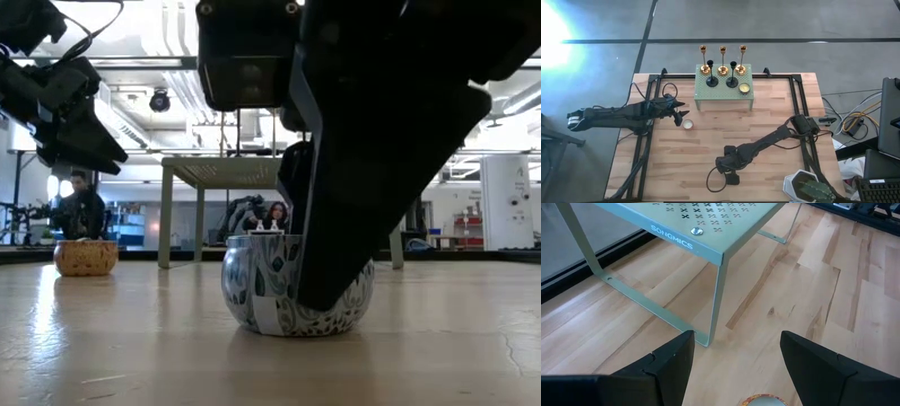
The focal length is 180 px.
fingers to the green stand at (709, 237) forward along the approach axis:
4.5 cm
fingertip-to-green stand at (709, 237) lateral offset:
left by 2.0 cm
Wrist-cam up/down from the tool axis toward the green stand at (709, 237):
up
